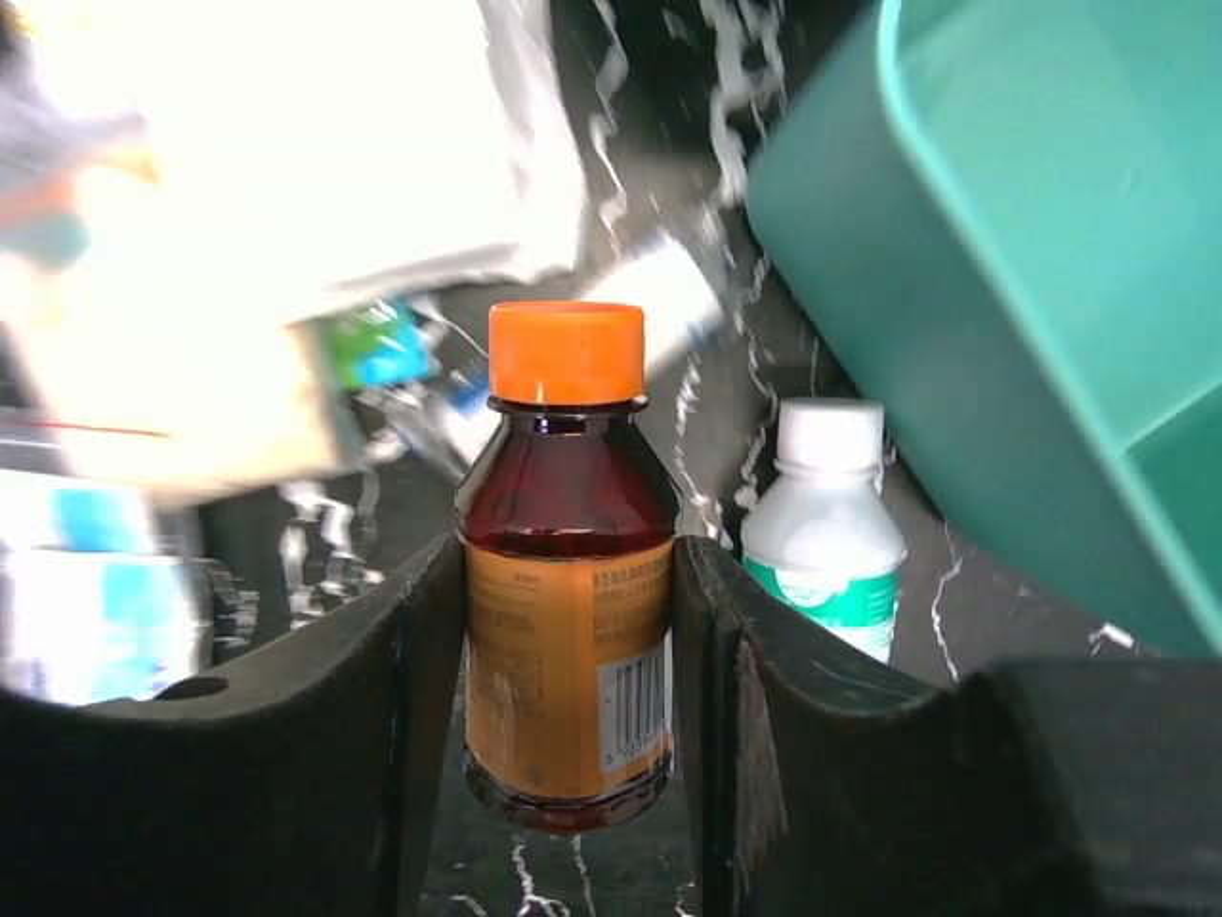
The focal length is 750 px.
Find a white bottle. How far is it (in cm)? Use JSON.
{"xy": [821, 535], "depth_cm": 20.1}
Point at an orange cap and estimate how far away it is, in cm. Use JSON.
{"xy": [554, 352], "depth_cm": 11.9}
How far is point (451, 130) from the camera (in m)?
0.198
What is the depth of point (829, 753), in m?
0.056
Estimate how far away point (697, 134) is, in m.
0.222
